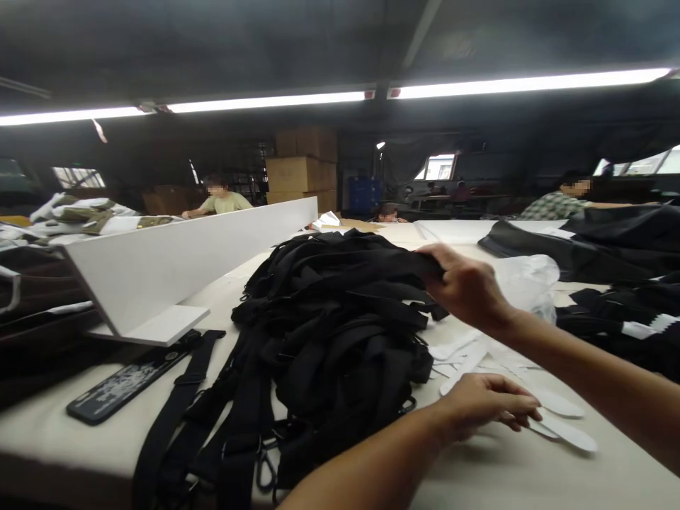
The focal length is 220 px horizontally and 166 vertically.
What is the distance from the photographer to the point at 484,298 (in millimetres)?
229

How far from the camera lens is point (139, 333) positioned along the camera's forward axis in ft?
1.315

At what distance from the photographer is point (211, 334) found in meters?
0.478

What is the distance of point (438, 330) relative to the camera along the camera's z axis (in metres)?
0.528

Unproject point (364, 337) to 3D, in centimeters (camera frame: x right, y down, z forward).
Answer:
(4.1, 19.0, 39.2)

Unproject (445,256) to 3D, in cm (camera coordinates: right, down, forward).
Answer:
(11.1, 0.2, 24.3)

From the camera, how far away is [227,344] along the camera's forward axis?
0.476 m

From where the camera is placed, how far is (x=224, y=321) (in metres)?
0.530

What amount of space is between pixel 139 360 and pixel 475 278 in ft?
1.986

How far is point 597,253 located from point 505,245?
0.967 ft

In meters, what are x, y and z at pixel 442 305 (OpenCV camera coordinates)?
(0.112, 0.073, 0.253)

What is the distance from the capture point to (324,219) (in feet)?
5.004

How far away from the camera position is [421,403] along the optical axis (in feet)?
1.166

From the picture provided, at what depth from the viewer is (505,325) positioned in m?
0.225
